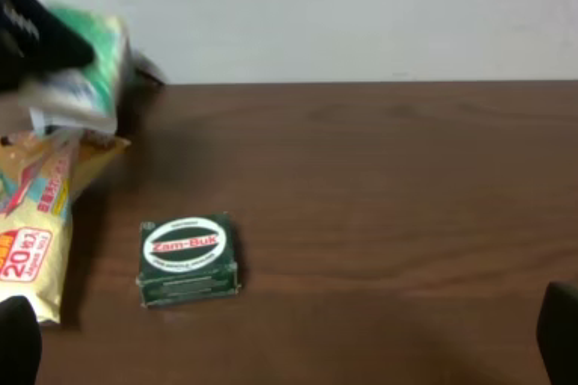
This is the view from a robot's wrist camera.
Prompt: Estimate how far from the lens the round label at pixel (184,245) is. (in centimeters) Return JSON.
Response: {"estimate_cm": 32.6}

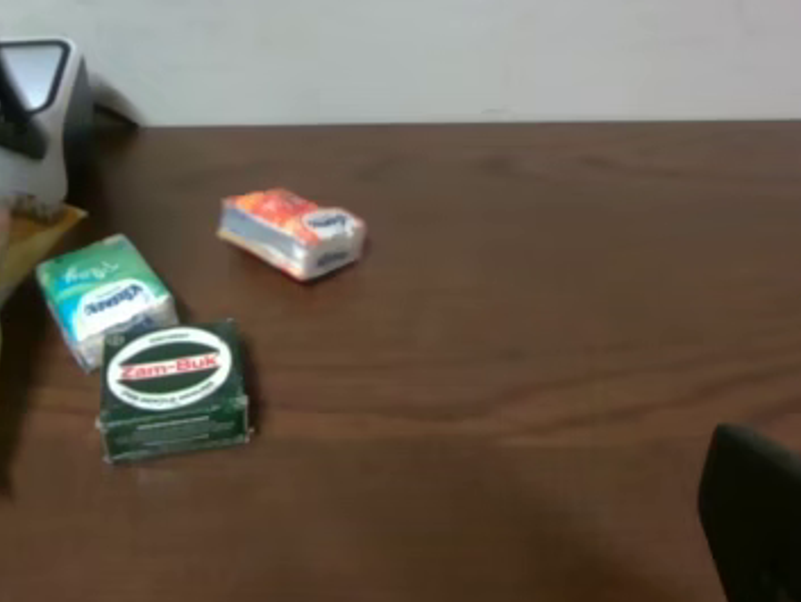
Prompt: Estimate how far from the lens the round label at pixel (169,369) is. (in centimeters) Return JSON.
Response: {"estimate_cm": 32.6}

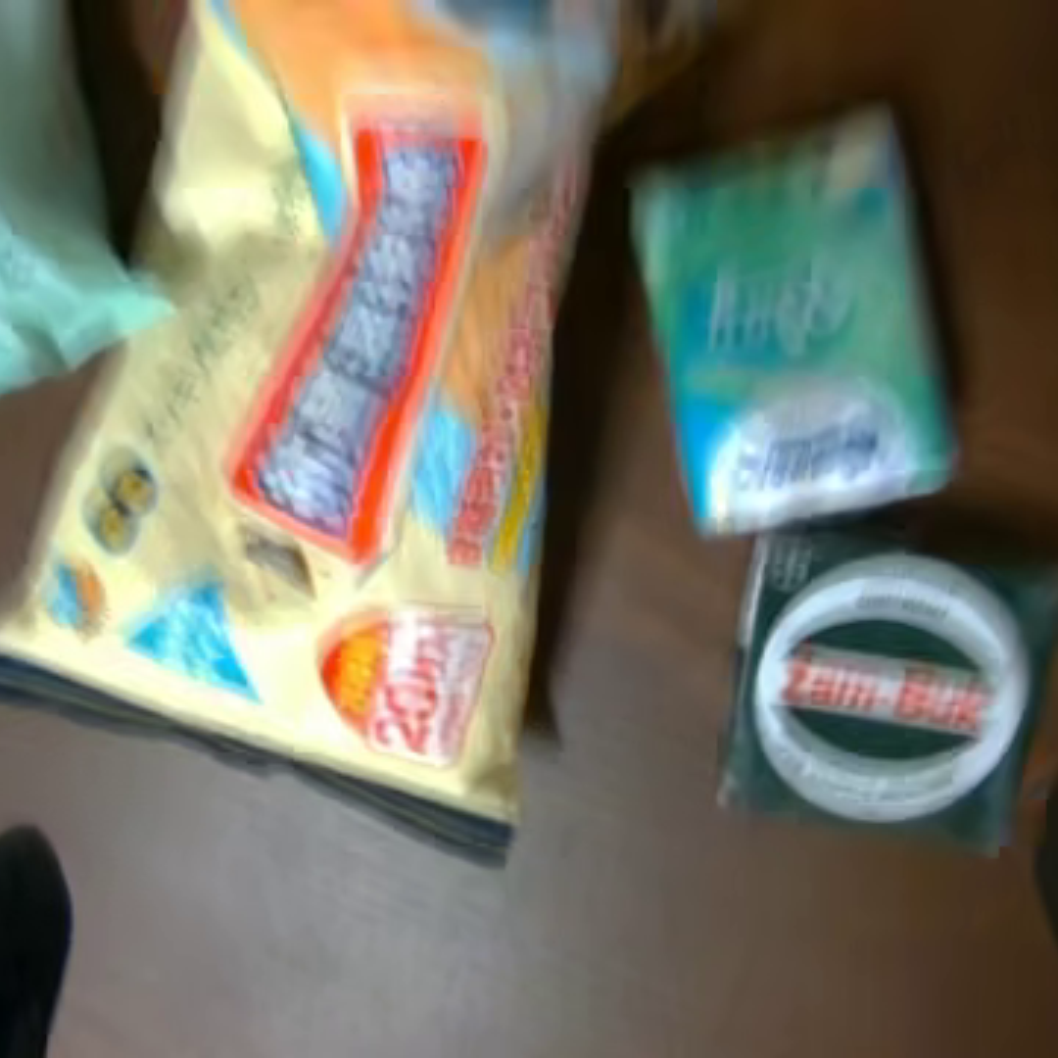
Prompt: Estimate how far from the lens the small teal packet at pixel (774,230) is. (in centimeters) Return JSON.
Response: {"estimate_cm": 19.0}

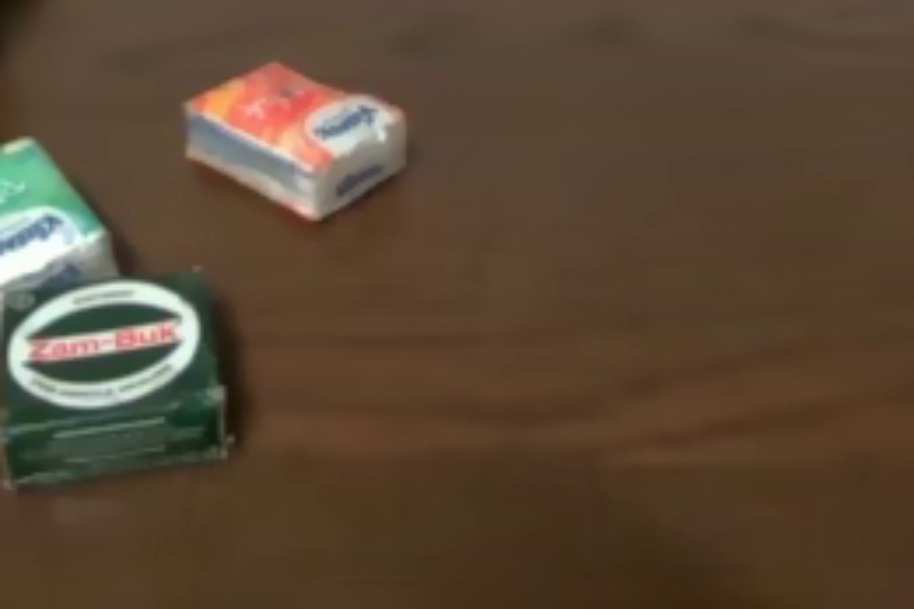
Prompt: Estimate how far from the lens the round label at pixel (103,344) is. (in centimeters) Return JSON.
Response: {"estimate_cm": 32.6}

